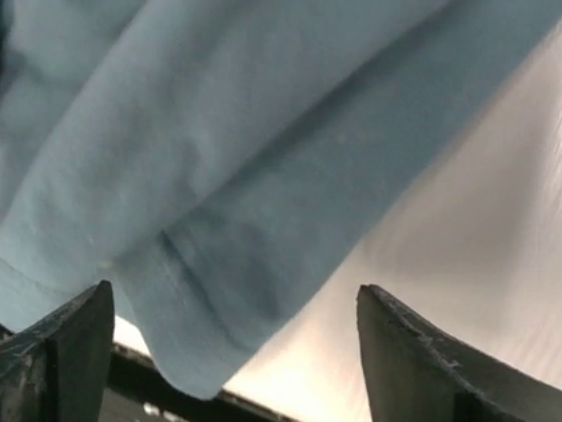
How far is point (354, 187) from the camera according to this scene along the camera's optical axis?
0.149 meters

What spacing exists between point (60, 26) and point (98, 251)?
0.205 feet

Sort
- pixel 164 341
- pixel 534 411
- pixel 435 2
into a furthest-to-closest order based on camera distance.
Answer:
pixel 164 341 → pixel 435 2 → pixel 534 411

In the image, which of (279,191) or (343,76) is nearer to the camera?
(343,76)

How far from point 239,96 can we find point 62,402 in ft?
0.256

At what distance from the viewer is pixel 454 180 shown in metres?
0.141

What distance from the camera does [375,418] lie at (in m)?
0.129

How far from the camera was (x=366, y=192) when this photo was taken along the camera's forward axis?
148 mm

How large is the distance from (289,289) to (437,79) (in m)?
0.068

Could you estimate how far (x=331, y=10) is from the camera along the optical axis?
12.8 centimetres

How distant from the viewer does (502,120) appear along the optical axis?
0.132 m

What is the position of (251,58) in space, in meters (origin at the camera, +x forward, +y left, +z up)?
(0.135, 0.007, 0.036)

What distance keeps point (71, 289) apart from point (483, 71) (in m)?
0.128

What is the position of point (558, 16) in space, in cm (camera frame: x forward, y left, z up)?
(12.1, -5.7, 4.0)

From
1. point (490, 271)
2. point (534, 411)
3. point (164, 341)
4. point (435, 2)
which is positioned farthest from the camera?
point (164, 341)

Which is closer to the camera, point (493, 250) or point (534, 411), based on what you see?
point (534, 411)

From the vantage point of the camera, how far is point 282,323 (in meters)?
0.166

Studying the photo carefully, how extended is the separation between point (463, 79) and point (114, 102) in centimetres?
8.4

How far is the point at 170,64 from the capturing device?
0.450ft

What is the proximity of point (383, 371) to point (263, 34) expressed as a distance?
0.079 m

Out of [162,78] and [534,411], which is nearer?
[534,411]

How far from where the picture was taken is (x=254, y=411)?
0.622 feet

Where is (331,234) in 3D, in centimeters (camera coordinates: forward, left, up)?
(15.5, -1.3, -0.6)
